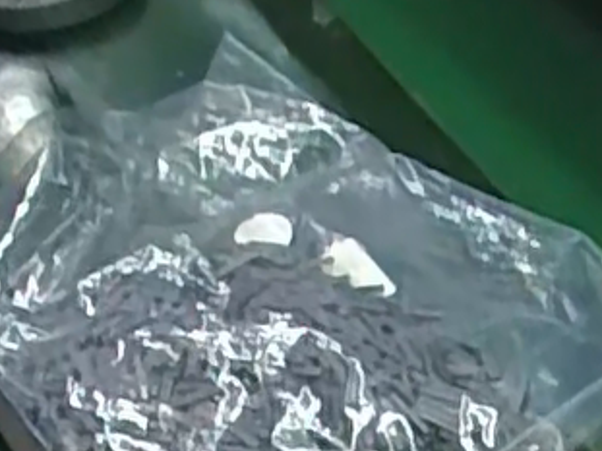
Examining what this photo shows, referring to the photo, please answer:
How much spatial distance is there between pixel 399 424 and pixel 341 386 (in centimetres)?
2.6

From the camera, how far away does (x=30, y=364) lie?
42.5 cm

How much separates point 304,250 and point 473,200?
0.09 metres

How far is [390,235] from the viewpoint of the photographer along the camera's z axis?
47.1cm

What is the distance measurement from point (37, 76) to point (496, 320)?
1.100 ft

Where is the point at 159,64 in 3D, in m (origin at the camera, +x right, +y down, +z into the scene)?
(-0.085, -0.097, 0.689)

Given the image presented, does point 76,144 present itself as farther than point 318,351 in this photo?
Yes

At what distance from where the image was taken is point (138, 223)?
492 mm

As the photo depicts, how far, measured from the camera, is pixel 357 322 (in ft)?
1.37

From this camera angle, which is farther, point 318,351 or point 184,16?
point 184,16

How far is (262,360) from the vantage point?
15.86 inches

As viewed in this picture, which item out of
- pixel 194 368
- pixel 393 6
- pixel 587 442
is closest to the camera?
pixel 587 442

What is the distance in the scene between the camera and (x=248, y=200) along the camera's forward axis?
1.670 feet

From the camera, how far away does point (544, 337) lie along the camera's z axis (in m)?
0.41

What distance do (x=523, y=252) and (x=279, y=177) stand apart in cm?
13.3

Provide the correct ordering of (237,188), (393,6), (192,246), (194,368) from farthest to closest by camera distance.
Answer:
(393,6) > (237,188) > (192,246) > (194,368)

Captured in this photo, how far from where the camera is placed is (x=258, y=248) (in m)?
0.46

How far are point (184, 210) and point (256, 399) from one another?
0.14 metres

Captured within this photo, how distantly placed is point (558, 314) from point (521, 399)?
47 mm

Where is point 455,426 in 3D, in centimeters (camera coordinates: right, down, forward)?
(5.3, 6.9, 37.3)

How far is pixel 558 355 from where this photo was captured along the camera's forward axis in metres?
0.40

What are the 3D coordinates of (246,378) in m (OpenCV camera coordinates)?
(-0.019, 0.055, 0.400)

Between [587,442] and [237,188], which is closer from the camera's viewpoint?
[587,442]
